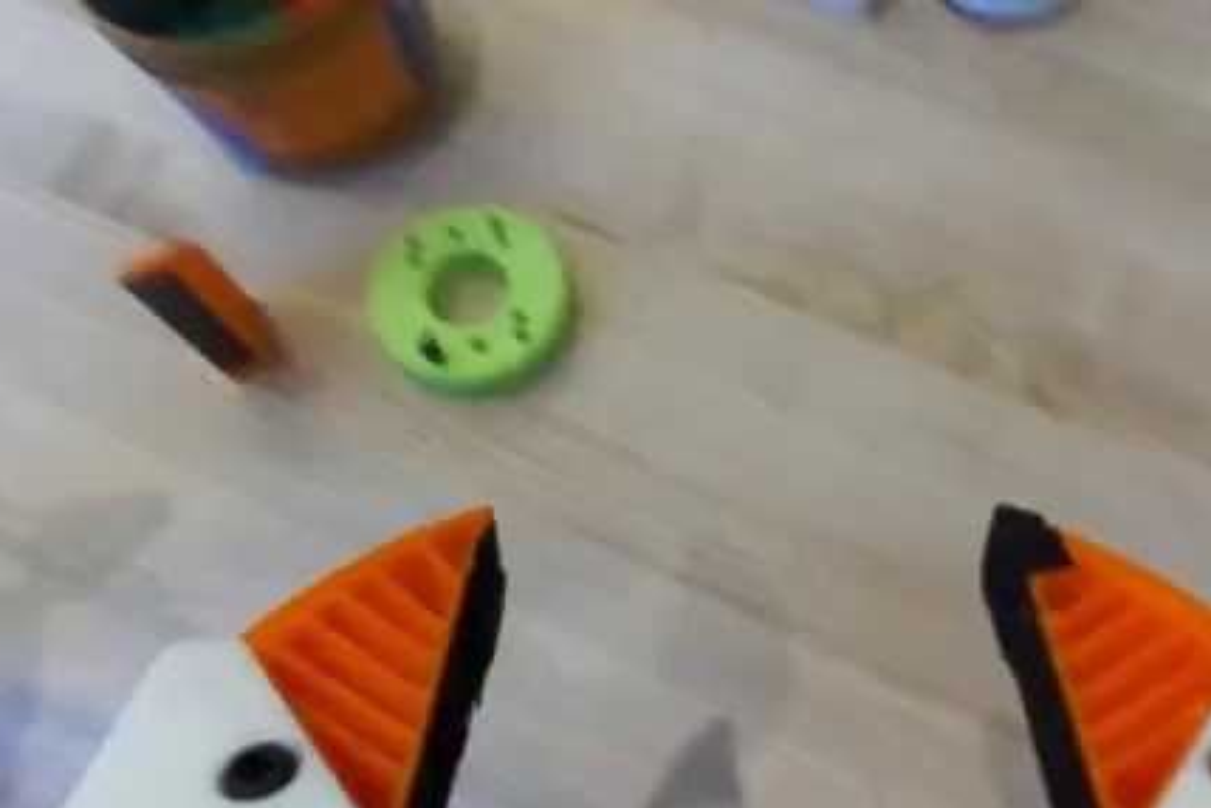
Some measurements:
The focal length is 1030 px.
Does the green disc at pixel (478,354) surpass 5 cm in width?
yes
